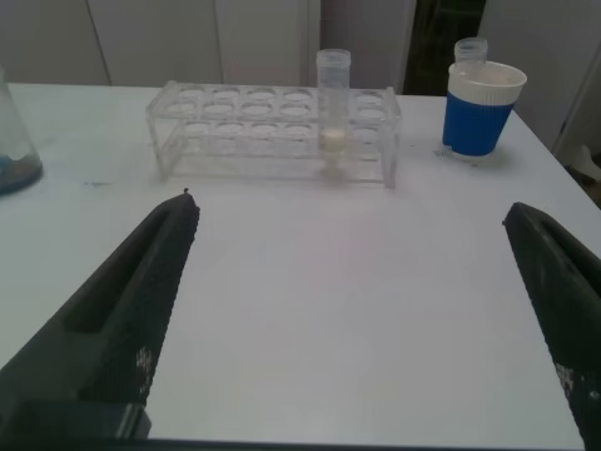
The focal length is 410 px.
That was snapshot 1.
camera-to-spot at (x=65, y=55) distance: 53 inches
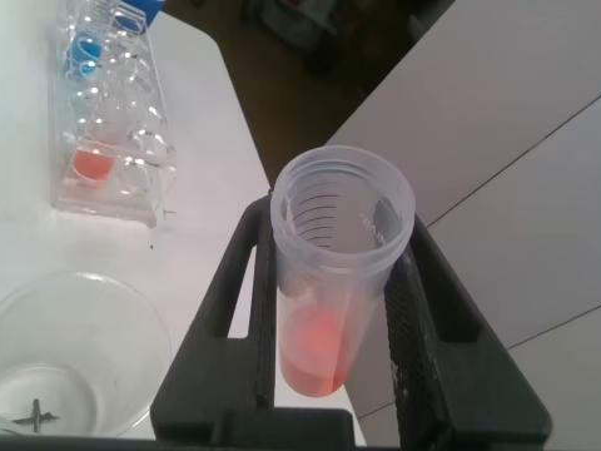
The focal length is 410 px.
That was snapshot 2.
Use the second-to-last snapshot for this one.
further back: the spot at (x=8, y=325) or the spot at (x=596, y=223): the spot at (x=596, y=223)
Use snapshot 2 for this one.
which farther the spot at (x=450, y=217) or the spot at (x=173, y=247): the spot at (x=450, y=217)
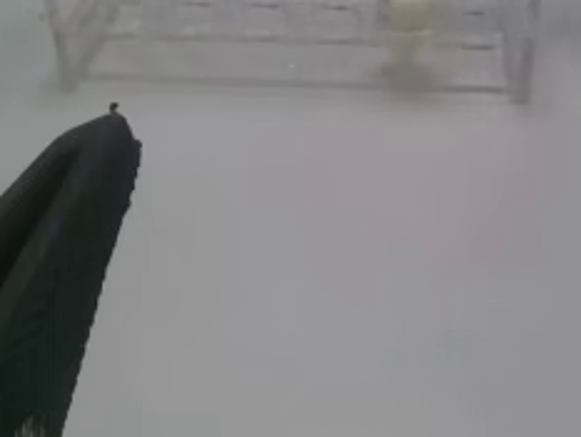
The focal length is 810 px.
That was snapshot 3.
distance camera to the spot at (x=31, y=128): 16 inches
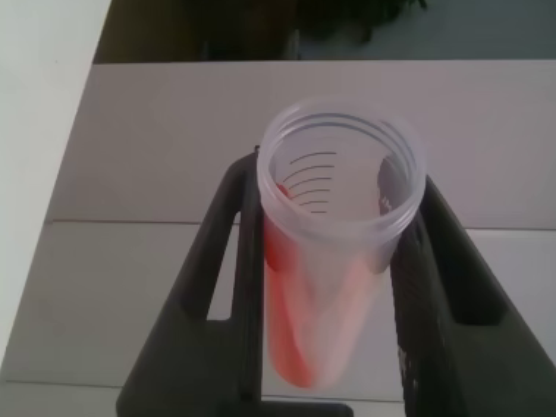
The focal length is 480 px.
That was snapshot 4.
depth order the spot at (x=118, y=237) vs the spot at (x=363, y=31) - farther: the spot at (x=363, y=31)
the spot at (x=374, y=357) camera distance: 41 inches
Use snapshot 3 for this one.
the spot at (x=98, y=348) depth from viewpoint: 12 inches
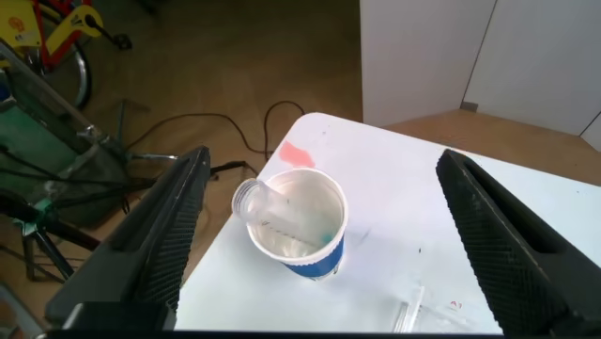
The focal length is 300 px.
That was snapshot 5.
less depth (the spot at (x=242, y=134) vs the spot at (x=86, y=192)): the spot at (x=86, y=192)
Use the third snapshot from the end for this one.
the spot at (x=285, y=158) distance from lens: 15 inches
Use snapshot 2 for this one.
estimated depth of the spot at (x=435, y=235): 48 inches
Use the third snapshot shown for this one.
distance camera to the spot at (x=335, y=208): 14 inches
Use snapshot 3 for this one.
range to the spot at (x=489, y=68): 16 inches
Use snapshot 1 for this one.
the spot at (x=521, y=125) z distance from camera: 20 inches
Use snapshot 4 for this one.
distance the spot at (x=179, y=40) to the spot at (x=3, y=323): 121 inches
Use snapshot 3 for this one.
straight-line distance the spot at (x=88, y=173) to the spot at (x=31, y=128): 12 inches
